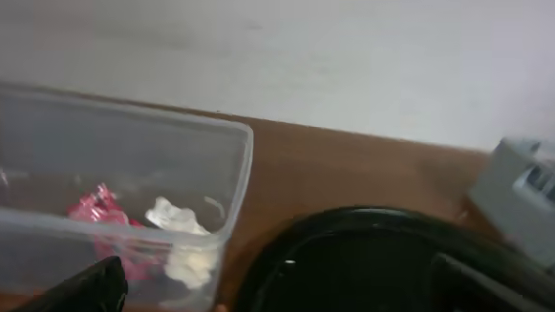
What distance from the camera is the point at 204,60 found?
0.562 m

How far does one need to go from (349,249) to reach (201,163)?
7.75 inches

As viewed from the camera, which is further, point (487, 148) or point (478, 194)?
point (487, 148)

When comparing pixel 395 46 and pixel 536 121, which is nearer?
pixel 395 46

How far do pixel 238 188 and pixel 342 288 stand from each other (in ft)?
0.473

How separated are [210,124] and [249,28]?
26.7 cm

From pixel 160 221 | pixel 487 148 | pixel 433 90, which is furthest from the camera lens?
pixel 487 148

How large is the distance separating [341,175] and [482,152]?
0.380 meters

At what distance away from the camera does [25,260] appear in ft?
0.721

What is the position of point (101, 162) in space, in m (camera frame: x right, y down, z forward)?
(-0.212, 0.008, 0.374)

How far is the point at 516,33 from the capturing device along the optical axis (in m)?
0.539

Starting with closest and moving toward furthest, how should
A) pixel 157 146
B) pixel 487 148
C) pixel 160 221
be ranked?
pixel 160 221 < pixel 157 146 < pixel 487 148

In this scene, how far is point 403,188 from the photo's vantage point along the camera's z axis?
47.9 cm

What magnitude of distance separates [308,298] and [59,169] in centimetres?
33.1

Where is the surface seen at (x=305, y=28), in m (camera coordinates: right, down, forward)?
(0.048, -0.220, 0.537)

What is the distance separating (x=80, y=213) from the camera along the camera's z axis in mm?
308

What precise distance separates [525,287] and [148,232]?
0.383 m

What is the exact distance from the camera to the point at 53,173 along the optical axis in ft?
1.239

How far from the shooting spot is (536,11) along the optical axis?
1.714 feet

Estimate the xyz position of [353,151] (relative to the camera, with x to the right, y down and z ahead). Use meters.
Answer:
(0.138, -0.009, 0.559)

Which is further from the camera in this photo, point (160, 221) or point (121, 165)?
point (121, 165)

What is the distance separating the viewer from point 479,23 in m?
0.532

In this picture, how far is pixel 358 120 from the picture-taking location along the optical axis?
2.033 ft
